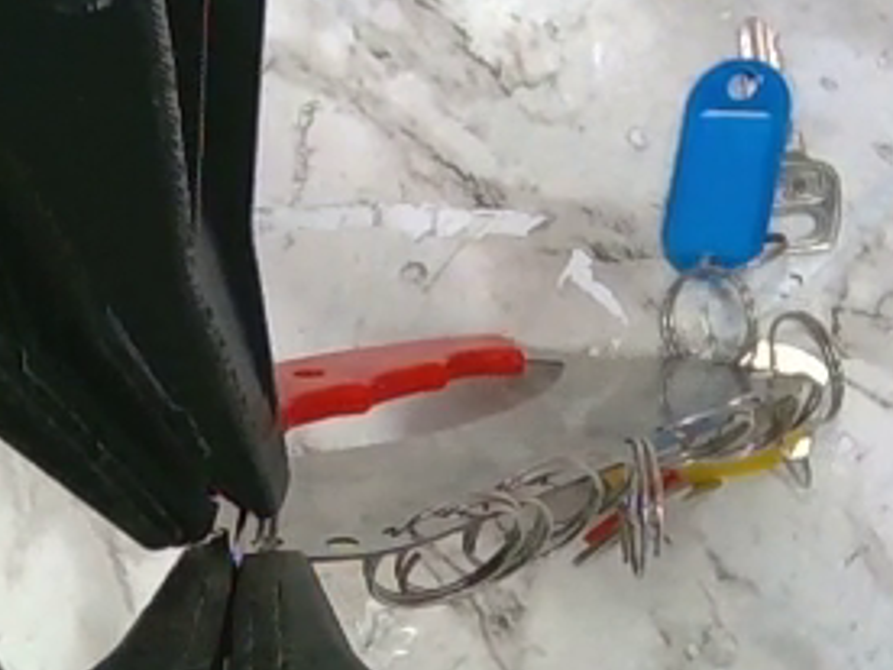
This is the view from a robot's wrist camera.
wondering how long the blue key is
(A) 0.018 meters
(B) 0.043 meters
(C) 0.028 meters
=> B
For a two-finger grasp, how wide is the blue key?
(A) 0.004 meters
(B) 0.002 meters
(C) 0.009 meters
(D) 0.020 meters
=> D
